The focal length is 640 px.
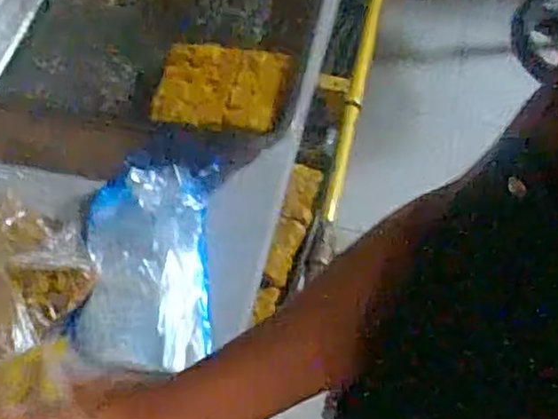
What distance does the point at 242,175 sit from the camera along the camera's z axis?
656 mm

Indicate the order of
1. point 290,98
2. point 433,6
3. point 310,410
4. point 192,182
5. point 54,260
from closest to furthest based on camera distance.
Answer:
1. point 310,410
2. point 54,260
3. point 192,182
4. point 290,98
5. point 433,6

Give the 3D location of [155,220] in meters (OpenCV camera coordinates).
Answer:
(-0.120, 0.011, 0.618)

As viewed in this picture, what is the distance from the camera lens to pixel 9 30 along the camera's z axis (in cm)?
75.3

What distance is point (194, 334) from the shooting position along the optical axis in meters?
0.583

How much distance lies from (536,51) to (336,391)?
1.621m

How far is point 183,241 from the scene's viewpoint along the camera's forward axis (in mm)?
618

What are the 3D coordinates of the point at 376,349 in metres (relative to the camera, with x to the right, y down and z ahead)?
(0.067, 0.096, 0.445)

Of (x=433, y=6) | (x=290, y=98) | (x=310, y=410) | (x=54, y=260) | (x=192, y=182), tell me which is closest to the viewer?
(x=310, y=410)

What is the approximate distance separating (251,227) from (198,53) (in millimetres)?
214

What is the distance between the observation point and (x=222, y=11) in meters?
0.929

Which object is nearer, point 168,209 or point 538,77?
point 168,209

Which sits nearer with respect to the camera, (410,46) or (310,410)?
(310,410)

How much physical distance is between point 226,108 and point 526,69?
54.43 inches

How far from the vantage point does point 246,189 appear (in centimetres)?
65.3

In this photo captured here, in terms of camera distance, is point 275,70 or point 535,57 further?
point 535,57

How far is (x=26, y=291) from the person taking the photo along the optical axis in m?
0.570

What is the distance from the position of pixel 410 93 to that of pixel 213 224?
1308 millimetres

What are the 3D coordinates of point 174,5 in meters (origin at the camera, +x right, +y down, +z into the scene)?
(-0.148, -0.287, 0.904)

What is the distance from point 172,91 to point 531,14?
1407 mm

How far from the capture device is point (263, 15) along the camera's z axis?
95.1 cm

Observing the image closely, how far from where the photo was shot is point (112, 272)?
60.3 cm
